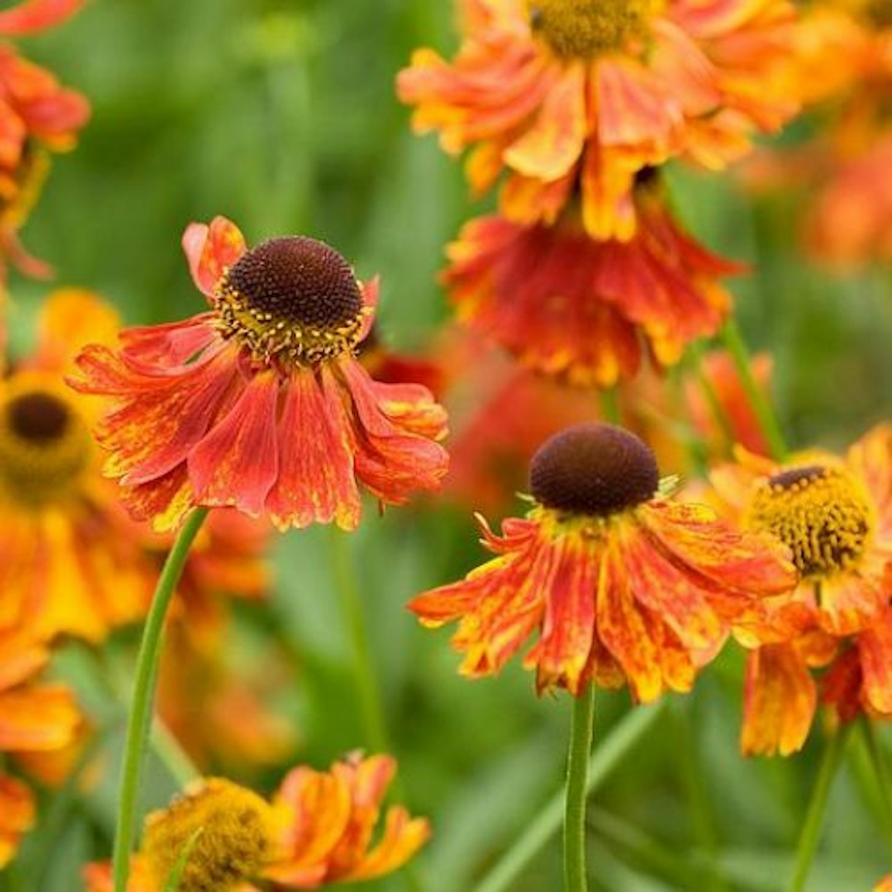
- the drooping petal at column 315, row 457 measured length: 0.020 meters
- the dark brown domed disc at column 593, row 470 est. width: 0.017 meters
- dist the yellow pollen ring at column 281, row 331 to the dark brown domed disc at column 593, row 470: 0.047 meters
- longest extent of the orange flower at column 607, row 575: 0.051 meters
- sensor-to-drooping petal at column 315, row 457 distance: 0.519 meters
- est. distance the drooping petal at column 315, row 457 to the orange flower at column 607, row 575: 0.043 meters
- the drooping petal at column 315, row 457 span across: 0.010 meters
